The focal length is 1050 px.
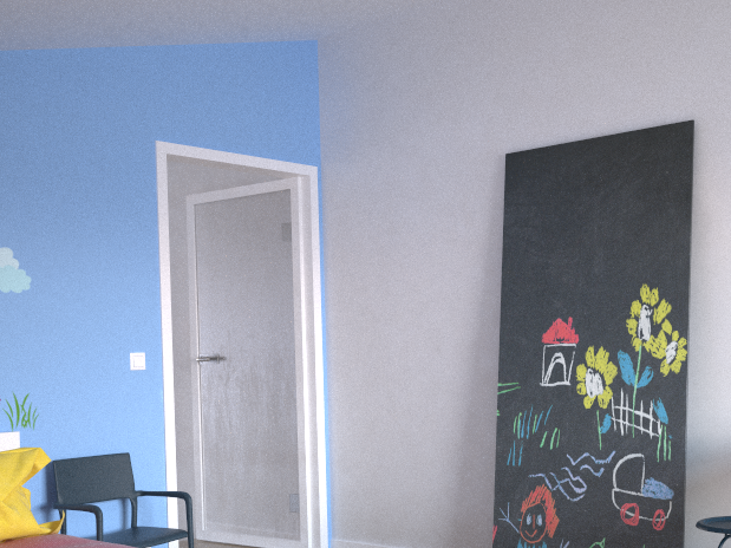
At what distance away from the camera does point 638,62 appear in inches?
177

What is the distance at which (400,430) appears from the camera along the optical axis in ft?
17.6

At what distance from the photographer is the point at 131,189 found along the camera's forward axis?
197 inches

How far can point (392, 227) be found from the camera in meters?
5.47

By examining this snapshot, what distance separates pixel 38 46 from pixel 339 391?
228cm

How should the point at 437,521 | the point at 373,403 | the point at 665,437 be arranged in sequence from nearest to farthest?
the point at 665,437 < the point at 437,521 < the point at 373,403

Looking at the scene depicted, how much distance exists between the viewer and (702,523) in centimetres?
358

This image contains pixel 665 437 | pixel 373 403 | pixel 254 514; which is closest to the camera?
pixel 665 437

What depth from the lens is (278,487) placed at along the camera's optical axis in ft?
19.2

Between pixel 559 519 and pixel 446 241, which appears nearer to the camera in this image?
pixel 559 519

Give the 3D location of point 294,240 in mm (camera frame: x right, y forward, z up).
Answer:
(-385, 5820, 180)

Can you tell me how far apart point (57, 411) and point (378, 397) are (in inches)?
65.4

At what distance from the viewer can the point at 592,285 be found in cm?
450

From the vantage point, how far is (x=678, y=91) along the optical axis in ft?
14.3

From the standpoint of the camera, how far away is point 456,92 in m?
5.21

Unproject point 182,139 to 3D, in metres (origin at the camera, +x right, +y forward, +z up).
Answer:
(-0.88, 5.22, 0.64)

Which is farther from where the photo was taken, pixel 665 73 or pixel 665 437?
pixel 665 73

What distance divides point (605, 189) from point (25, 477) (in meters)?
2.61

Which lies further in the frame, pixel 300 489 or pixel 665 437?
pixel 300 489

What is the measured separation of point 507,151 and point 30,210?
84.6 inches

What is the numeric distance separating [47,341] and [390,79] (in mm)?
2183

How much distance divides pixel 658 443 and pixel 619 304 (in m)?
0.62

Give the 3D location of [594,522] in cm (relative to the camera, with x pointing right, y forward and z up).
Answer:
(97, 431, -105)
